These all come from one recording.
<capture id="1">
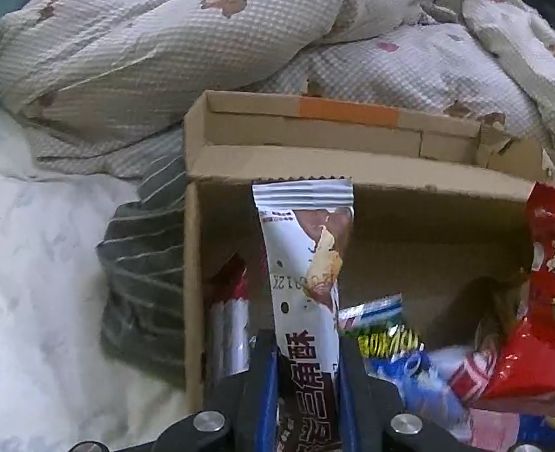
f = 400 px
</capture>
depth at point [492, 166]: 36.8 centimeters.
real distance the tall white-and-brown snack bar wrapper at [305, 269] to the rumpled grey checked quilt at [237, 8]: 33.7 centimeters.
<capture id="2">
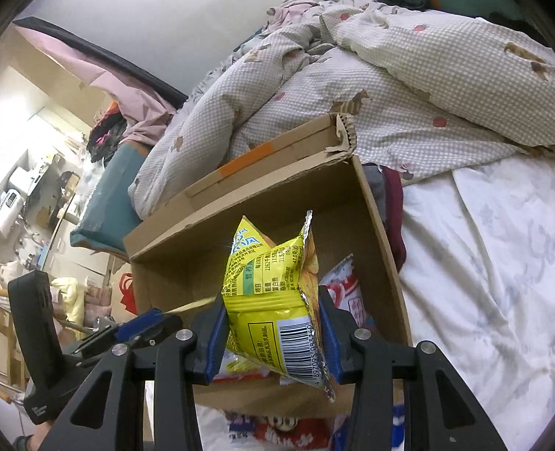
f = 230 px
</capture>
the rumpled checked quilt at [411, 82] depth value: 23.8 centimeters.
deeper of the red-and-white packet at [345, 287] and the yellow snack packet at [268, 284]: The red-and-white packet.
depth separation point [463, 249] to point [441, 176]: 5.2 centimeters.
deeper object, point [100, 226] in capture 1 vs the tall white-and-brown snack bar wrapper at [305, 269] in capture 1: Point [100, 226] in capture 1.
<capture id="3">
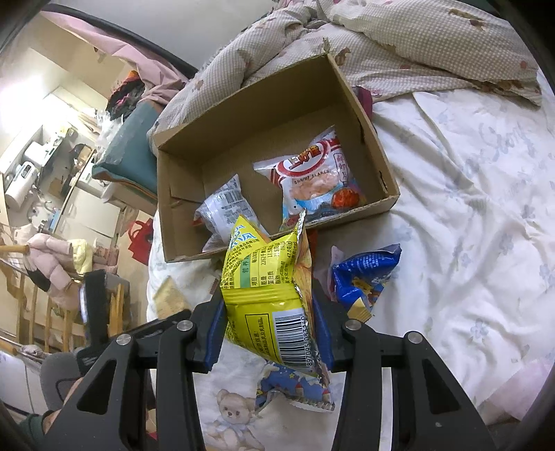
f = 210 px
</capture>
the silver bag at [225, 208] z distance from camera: 28.7 centimeters.
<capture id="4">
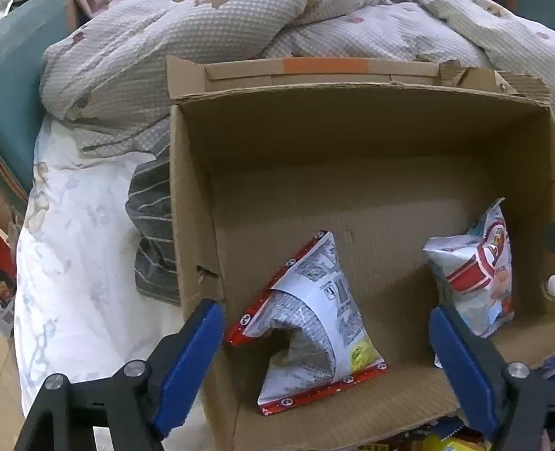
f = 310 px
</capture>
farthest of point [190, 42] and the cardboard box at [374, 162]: Point [190, 42].
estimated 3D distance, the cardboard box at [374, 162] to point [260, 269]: 13.2 centimeters.
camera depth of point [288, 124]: 18.8 centimeters.
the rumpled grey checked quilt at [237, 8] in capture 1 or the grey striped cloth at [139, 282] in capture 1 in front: The grey striped cloth.
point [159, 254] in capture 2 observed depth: 25.2 centimeters.
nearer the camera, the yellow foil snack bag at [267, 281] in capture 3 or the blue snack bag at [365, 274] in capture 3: The yellow foil snack bag.
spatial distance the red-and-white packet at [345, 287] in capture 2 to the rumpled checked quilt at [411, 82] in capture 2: 30.1 centimeters.
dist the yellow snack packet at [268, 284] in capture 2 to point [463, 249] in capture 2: 21.1 centimeters.
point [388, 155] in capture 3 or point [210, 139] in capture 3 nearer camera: Point [388, 155] in capture 3.
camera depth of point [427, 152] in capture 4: 25.4 centimeters.
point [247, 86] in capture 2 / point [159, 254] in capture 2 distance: 33.8 centimeters.
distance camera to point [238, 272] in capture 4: 23.1 centimeters.
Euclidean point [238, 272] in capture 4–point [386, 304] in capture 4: 11.6 centimeters.
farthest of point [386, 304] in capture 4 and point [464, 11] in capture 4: Point [464, 11] in capture 4.
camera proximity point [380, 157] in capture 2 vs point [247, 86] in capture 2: Point [380, 157] in capture 2.
